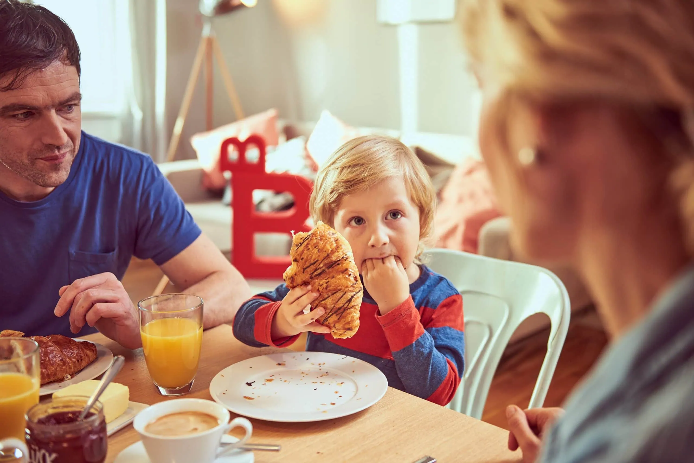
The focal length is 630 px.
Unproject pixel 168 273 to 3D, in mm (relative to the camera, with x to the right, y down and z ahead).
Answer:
(-477, 113, 1689)

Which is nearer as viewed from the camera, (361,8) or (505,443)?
(505,443)

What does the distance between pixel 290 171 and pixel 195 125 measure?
6.97 feet

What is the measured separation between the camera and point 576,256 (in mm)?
518

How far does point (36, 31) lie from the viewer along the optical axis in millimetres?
1463

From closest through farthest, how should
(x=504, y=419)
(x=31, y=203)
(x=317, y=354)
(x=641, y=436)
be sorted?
1. (x=641, y=436)
2. (x=317, y=354)
3. (x=31, y=203)
4. (x=504, y=419)

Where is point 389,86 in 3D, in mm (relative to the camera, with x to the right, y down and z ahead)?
(327, -1115, 4844)

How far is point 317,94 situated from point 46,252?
4.05 meters

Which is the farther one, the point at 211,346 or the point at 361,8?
the point at 361,8

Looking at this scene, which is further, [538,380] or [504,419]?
[504,419]

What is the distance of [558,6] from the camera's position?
0.43 metres

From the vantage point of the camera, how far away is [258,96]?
5961mm

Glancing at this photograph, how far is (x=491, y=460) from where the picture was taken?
2.84 ft

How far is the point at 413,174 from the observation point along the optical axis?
1431 mm

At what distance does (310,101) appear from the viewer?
5.51 m

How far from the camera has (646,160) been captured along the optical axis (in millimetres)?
442

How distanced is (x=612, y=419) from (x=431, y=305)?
961mm

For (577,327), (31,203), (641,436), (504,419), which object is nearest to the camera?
(641,436)

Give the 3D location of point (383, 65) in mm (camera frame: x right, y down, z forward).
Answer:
(280, -1273, 4844)

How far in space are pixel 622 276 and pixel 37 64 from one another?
55.8 inches

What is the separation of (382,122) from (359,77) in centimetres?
42

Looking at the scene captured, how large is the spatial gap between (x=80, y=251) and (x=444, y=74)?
3394 mm

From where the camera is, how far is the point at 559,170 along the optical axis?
480 millimetres
